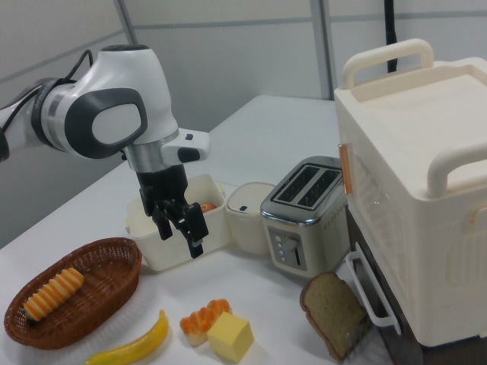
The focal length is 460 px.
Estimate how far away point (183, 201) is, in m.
0.73
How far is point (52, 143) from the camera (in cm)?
62.5
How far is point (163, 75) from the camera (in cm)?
65.7
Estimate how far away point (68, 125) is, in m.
0.57
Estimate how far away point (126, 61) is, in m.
0.61
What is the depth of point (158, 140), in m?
0.67
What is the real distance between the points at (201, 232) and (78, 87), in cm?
28.4
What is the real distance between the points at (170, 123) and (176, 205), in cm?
13.2
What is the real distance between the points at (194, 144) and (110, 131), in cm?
13.2
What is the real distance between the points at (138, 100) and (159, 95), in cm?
4.0
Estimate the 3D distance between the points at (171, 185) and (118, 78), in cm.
18.5
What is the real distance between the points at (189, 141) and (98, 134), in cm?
14.7
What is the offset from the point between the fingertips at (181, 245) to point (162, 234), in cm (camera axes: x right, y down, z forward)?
-3.7, -1.8, 2.0
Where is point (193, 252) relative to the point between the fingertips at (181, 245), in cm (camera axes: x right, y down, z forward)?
2.6, 0.4, -4.5
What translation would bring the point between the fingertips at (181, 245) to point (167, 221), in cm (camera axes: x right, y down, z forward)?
-2.9, -4.1, 2.0
